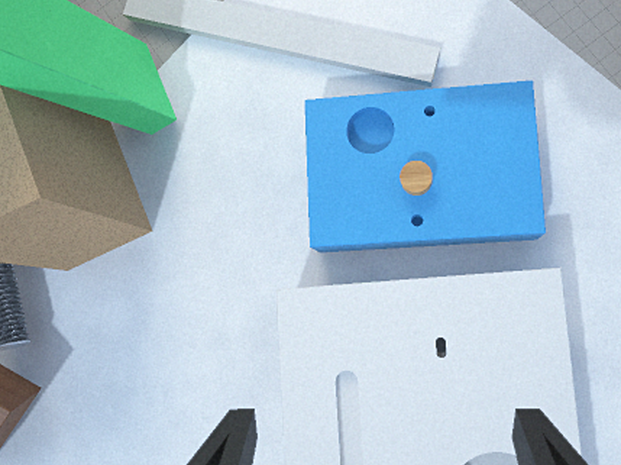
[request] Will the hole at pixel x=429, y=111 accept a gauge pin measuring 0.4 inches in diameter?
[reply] no
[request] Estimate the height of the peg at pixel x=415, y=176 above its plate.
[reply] about 0.3 inches
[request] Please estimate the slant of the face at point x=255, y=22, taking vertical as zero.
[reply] about 90 deg
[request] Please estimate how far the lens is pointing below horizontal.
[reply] about 76 deg
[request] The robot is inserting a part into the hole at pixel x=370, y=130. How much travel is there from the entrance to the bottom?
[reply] about 0.3 inches
